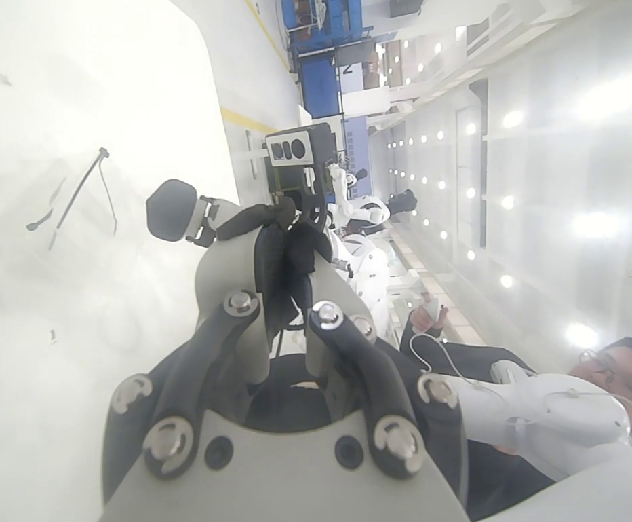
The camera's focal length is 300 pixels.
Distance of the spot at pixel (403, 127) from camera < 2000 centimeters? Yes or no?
yes
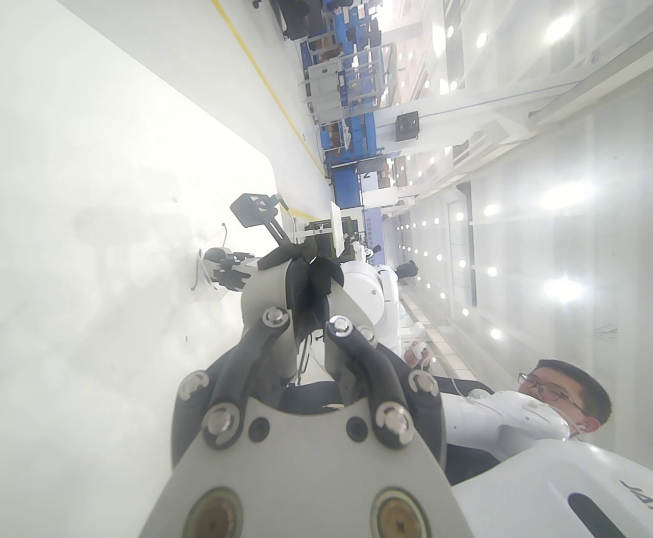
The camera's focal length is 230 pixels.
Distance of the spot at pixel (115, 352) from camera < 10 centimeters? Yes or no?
no
